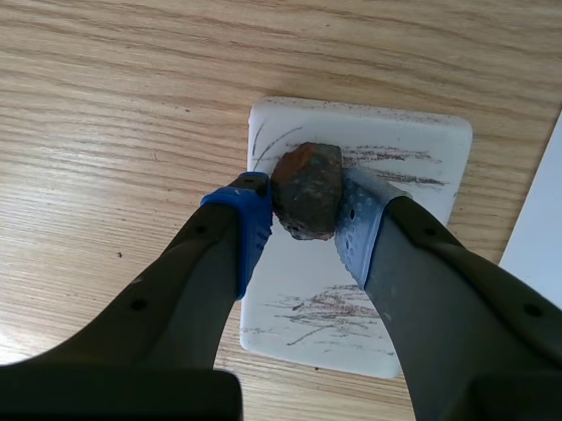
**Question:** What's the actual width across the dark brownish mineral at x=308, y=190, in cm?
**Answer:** around 2.3 cm

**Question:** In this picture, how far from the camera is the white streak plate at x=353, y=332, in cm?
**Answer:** around 14.3 cm

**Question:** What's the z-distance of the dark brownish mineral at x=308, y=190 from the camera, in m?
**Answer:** around 0.126 m

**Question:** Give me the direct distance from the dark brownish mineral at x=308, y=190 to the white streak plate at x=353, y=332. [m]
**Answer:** around 0.057 m

